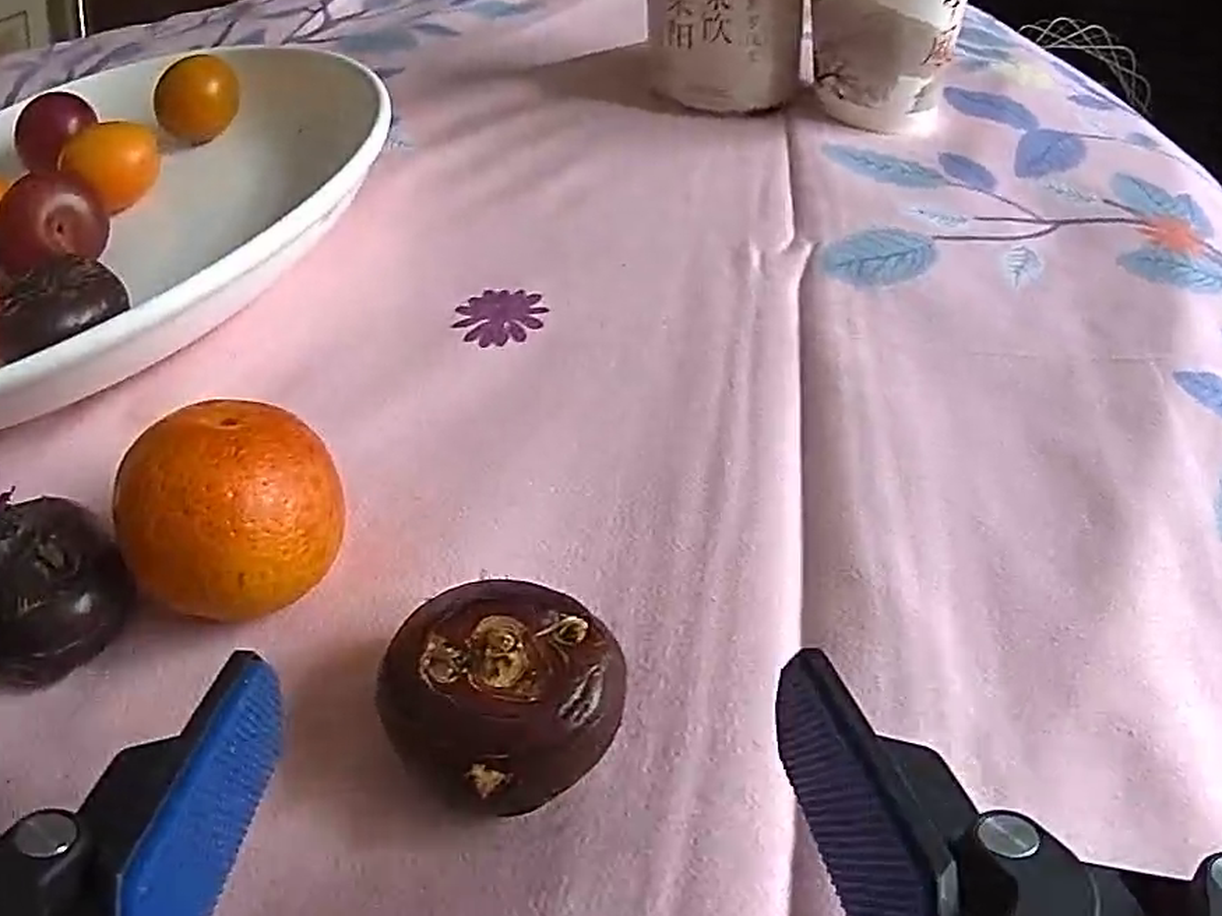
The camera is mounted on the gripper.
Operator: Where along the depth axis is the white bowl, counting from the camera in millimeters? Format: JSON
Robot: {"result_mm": 290}
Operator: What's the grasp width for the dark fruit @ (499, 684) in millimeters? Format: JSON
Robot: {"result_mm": 39}
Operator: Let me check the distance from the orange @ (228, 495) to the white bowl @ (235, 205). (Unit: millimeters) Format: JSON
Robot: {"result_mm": 181}
